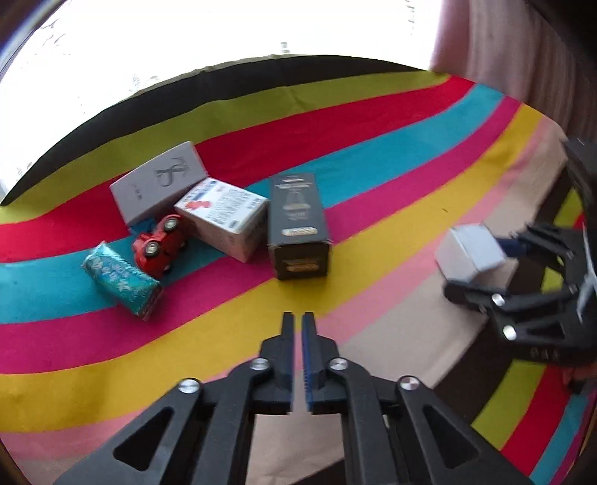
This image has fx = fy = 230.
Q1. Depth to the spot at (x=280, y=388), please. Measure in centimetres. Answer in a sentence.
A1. The spot at (x=280, y=388) has a depth from the camera of 7.1 centimetres.

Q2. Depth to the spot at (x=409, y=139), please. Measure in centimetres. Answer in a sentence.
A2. The spot at (x=409, y=139) has a depth from the camera of 26.3 centimetres.

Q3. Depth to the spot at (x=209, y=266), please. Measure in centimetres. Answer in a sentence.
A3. The spot at (x=209, y=266) has a depth from the camera of 18.8 centimetres.

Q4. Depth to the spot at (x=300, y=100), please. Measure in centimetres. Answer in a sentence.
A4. The spot at (x=300, y=100) has a depth from the camera of 23.5 centimetres.

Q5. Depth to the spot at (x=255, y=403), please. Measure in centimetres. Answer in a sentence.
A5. The spot at (x=255, y=403) has a depth from the camera of 6.5 centimetres.

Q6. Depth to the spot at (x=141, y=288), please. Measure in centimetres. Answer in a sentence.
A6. The spot at (x=141, y=288) has a depth from the camera of 15.0 centimetres.

